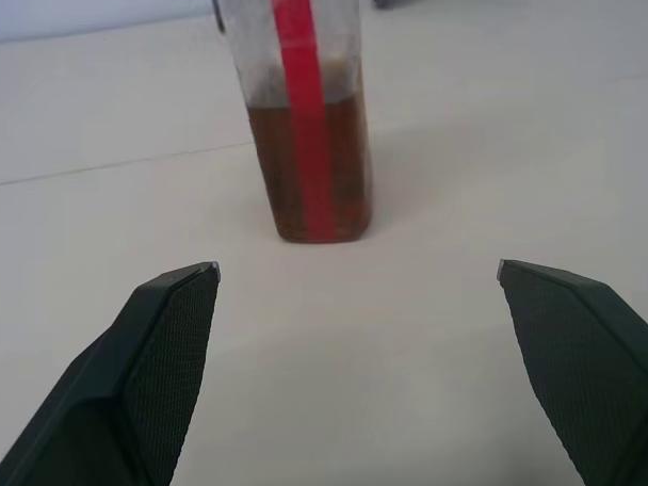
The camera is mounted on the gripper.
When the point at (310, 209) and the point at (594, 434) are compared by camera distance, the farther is the point at (310, 209).
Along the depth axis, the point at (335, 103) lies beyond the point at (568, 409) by 0.084m.
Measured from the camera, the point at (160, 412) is 0.067m away.
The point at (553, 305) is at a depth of 0.079m.
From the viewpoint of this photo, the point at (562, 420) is 0.076m away.
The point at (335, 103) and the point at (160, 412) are 0.125m apart.
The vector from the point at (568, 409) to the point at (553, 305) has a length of 0.019m.
